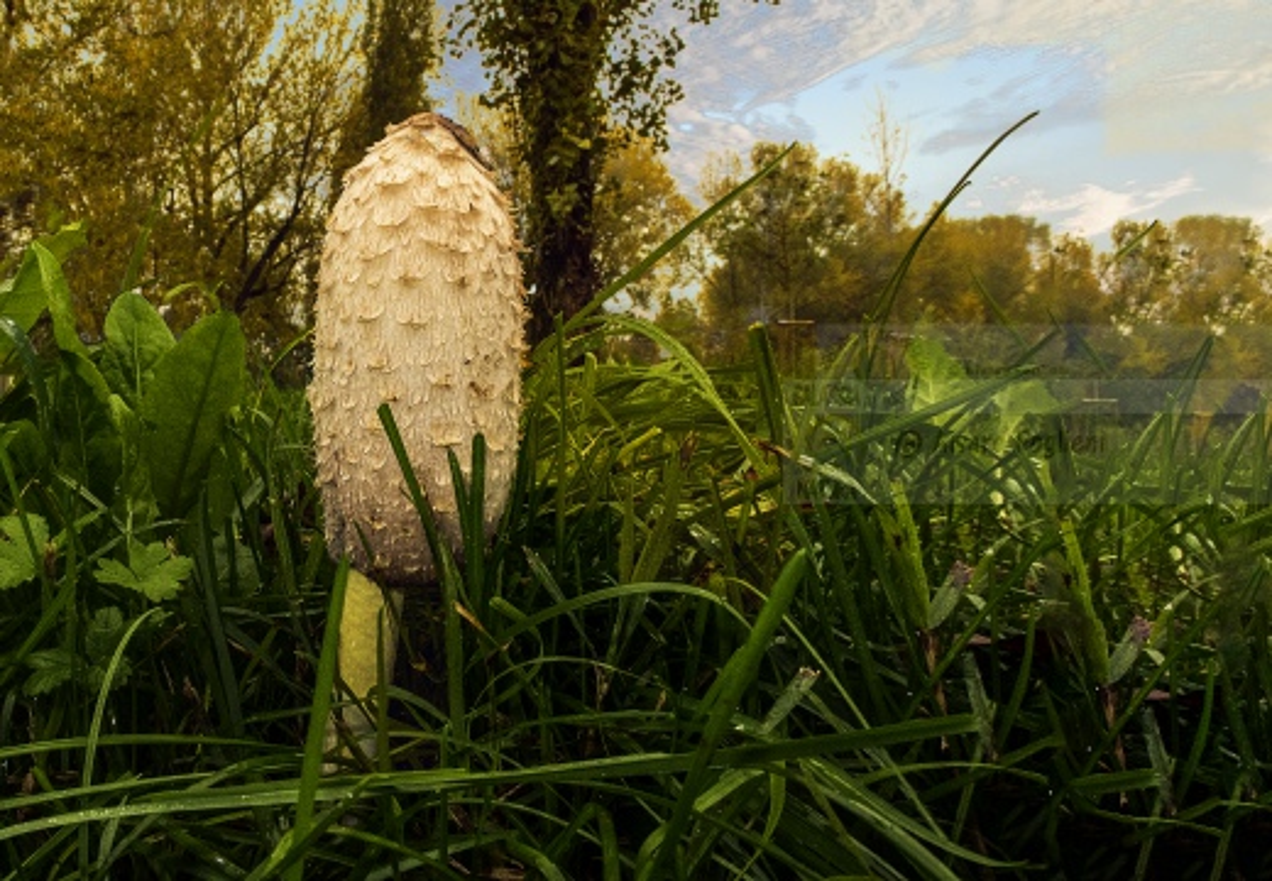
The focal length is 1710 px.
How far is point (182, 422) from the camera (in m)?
0.431
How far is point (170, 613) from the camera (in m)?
0.425
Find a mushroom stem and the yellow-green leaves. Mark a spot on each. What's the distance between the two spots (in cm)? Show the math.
Mushroom stem: pixel (365, 654), depth ≈ 43.0 cm
Yellow-green leaves: pixel (192, 409), depth ≈ 43.1 cm
Offset in the image plane ≈ 7.6 cm
Depth offset = 43.1 − 43.0 = 0.1 cm
Straight-line distance = √(offset in the image plane² + depth offset²) = √(7.6² + 0.1²) = 7.6 cm
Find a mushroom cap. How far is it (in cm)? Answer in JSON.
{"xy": [417, 343], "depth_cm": 42.7}
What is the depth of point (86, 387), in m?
0.466
